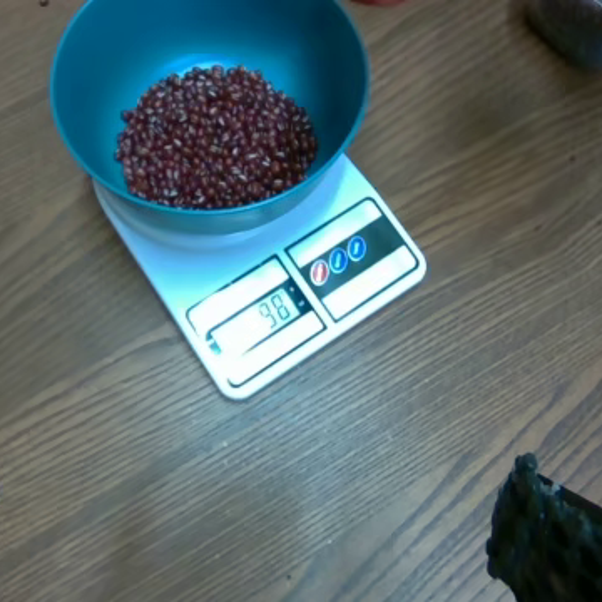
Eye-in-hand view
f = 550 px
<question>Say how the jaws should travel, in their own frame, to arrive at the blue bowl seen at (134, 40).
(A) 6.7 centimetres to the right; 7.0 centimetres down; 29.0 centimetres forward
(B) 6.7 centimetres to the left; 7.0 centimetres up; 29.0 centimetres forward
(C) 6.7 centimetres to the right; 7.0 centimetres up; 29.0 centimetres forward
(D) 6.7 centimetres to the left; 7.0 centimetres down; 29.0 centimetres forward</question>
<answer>(B)</answer>
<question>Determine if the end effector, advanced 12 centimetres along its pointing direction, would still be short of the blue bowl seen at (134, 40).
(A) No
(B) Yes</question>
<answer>(B)</answer>
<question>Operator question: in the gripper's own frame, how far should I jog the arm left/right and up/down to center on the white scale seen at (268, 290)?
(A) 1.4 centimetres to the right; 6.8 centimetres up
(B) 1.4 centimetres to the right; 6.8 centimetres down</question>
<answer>(B)</answer>
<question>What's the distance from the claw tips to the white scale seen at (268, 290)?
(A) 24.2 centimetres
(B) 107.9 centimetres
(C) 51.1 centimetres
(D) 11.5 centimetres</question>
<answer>(A)</answer>
